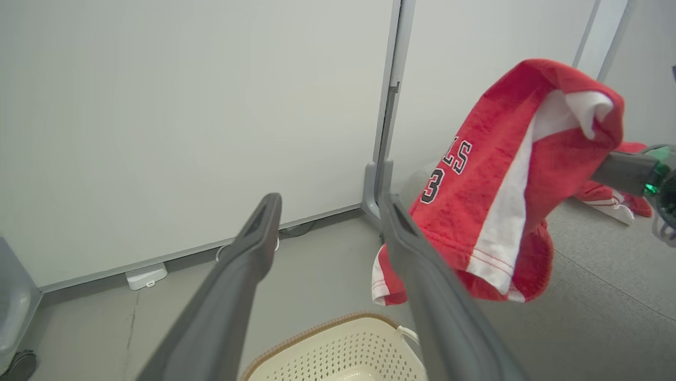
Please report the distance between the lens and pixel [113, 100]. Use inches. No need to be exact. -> Approximately 19 in.
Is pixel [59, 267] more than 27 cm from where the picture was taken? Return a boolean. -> True
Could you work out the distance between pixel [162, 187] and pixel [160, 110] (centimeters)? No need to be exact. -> Estimated: 18 cm.
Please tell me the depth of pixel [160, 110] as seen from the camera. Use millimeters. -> It's 541 mm away.
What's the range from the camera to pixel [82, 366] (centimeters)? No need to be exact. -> 49 cm, roughly.
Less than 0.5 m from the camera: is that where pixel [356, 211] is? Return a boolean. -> False
